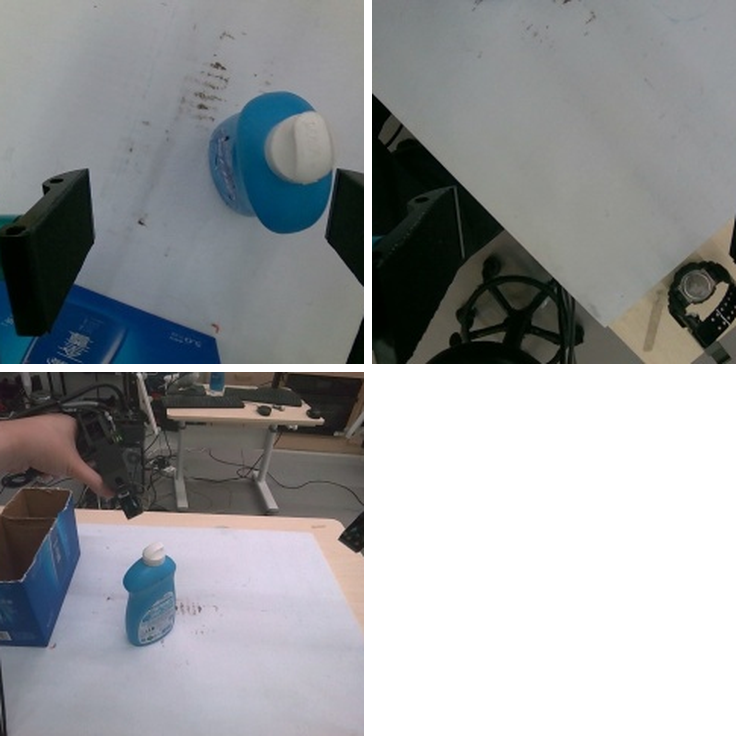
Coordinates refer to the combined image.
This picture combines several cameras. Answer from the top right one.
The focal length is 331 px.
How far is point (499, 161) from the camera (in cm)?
39.1
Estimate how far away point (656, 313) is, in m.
0.419
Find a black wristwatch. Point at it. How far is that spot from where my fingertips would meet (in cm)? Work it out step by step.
Where the fingertips would meet: at (587, 200), depth ≈ 11.2 cm
Black wristwatch: at (702, 292), depth ≈ 39.8 cm
Forward = object depth - fingertip depth = 39.8 - 11.2 = 28.6 cm
Right of the fingertips ≈ 16.2 cm
Down from the fingertips ≈ 12.7 cm
Distance = √(forward² + right² + down²) = √(28.6² + 16.2² + 12.7²) = 35.2 cm
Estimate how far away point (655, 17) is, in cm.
36.7
